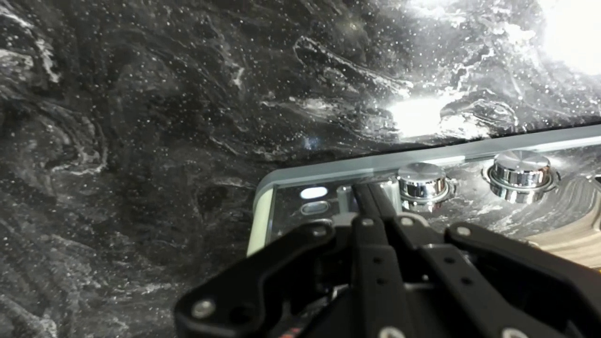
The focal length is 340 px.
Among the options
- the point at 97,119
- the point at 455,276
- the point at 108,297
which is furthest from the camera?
the point at 108,297

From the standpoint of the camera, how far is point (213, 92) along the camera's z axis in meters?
0.232

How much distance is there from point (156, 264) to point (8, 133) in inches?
5.70

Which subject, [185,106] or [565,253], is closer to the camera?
[565,253]

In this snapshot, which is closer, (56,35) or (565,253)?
(565,253)

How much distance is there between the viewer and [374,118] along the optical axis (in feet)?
0.793

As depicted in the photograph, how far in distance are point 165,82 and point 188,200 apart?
0.090 m

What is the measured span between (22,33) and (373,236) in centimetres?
24.9

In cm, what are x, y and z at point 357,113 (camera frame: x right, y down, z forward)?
(3.8, -3.9, 24.0)

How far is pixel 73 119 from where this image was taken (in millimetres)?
241

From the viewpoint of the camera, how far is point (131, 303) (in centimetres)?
31.6

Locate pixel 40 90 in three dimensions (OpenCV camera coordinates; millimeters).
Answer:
(-177, -53, 232)

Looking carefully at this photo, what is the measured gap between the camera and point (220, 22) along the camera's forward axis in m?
0.213

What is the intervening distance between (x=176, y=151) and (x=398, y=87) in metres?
0.162

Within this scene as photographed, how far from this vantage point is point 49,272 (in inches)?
11.87

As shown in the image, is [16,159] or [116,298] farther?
[116,298]

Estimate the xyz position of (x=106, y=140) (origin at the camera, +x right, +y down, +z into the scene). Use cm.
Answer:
(-14.1, -2.1, 24.7)

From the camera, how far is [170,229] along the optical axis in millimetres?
280

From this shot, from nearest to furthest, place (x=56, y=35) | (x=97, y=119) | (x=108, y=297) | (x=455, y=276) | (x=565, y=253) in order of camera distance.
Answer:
(x=455, y=276) → (x=565, y=253) → (x=56, y=35) → (x=97, y=119) → (x=108, y=297)

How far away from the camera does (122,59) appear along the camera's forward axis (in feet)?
0.731

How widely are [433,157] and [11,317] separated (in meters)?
0.404

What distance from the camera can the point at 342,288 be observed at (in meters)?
0.126

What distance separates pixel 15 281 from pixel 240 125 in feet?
0.846
